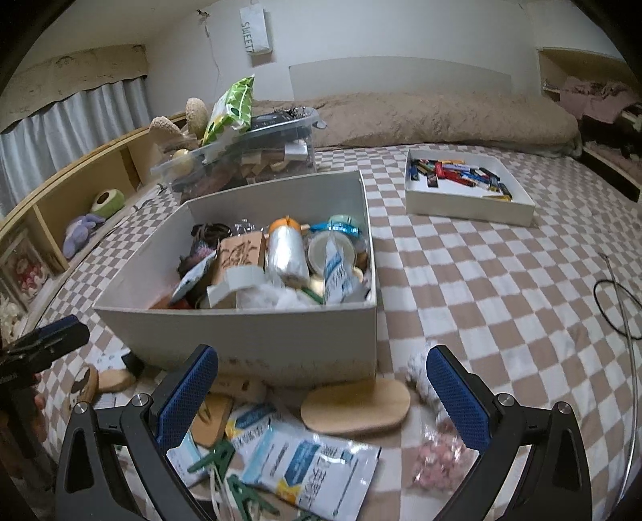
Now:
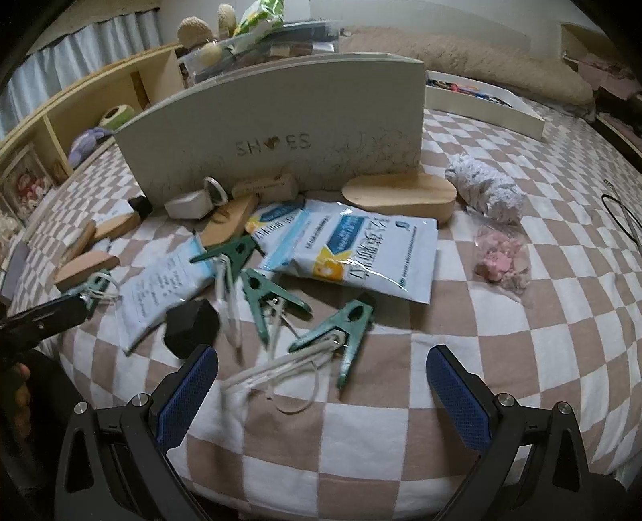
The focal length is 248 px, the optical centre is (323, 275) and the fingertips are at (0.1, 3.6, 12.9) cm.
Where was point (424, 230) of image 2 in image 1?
[364, 461]
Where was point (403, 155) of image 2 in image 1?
[359, 372]
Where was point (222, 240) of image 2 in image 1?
[208, 443]
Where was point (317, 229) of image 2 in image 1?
[278, 457]
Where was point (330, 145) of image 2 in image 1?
[289, 366]
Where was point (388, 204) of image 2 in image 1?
[339, 430]
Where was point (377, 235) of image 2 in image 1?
[322, 472]
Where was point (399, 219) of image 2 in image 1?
[346, 446]
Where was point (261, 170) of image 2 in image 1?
[232, 373]
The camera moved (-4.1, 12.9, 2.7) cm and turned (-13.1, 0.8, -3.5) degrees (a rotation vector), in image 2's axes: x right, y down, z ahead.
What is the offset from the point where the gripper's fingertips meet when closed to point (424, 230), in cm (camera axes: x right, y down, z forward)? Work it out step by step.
Same point in image 1: (364, 461)
Lens distortion: too large to triangulate
Estimated depth ~ 14.0 cm
Right of the camera ~ 6.1 cm
Down from the camera ~ -2.7 cm
Offset = (right, down, depth) - fingertips = (6.1, -2.7, 14.0) - (0.1, 3.6, 12.9) = (6.0, -6.3, 1.1) cm
Between the fingers? no
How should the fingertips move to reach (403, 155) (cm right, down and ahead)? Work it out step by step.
Same point in image 1: (359, 372)
Lens distortion: too large to triangulate
Estimated depth ~ 17.1 cm
Right of the camera ~ 6.3 cm
Down from the camera ~ -9.4 cm
Offset = (right, down, depth) - fingertips = (6.3, -9.4, 17.1) - (0.1, 3.6, 12.9) = (6.2, -13.0, 4.2) cm
Between the fingers? no
